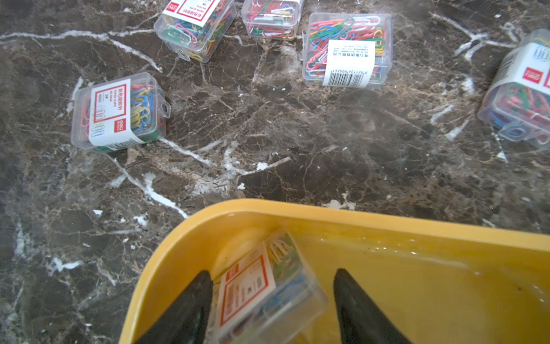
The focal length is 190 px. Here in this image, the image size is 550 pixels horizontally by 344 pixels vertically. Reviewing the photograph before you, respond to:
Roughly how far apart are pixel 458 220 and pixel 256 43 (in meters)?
0.22

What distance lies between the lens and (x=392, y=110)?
0.16 m

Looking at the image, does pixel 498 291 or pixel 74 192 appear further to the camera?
pixel 74 192

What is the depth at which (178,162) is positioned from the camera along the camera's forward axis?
6.61 inches

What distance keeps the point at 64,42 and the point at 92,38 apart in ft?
0.11

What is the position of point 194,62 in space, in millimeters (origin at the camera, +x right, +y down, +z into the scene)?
(-81, -102, 194)

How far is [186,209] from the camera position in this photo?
6.18 inches

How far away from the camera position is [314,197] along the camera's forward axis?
0.15 m

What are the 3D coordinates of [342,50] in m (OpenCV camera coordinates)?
(0.054, -0.089, 0.152)

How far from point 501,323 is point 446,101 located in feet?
0.48

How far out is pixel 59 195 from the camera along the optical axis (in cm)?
17.1

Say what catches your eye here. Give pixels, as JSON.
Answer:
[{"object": "yellow storage box", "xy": [417, 238]}]

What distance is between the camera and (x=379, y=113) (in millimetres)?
162

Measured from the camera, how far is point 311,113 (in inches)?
6.61

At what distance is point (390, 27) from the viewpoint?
0.16 metres

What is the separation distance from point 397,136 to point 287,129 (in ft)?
0.29

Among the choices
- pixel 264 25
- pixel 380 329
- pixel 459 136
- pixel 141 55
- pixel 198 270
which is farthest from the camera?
pixel 141 55

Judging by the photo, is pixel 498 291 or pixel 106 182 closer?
pixel 498 291
